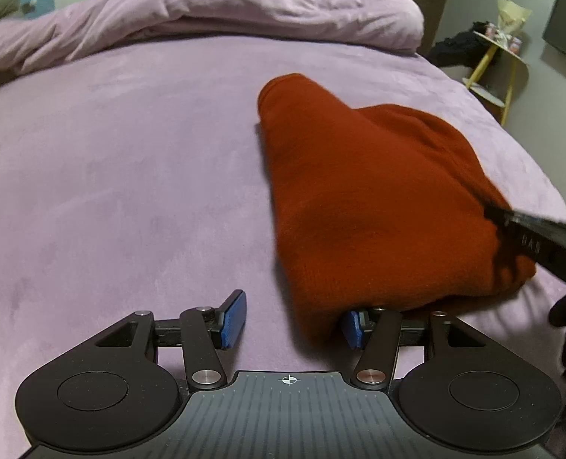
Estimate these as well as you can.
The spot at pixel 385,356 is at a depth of 7.0 cm.
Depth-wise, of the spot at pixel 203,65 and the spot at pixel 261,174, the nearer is the spot at pixel 261,174.
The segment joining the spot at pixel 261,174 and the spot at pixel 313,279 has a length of 14.0 cm.
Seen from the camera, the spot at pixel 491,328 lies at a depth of 16.0 cm.
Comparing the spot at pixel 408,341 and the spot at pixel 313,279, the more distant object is the spot at pixel 313,279.
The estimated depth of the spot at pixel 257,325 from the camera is 15.4 cm.
